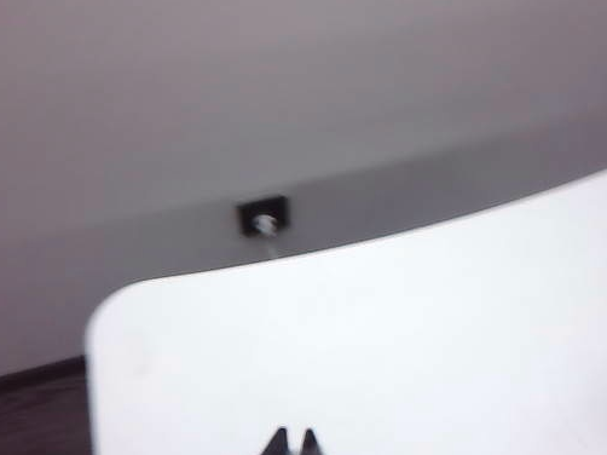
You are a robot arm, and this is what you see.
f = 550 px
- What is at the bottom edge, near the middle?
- Two dark gripper fingertips.
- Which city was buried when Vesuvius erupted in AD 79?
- The Roman city of Pompeii was buried by the eruption.
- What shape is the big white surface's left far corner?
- The corner is smoothly rounded.
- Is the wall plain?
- Yes, mostly plain grey.
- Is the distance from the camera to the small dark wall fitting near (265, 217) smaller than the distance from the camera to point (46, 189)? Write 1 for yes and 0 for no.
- 0
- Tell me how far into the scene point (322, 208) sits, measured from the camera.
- It's roughly 99.8 cm from the lens.
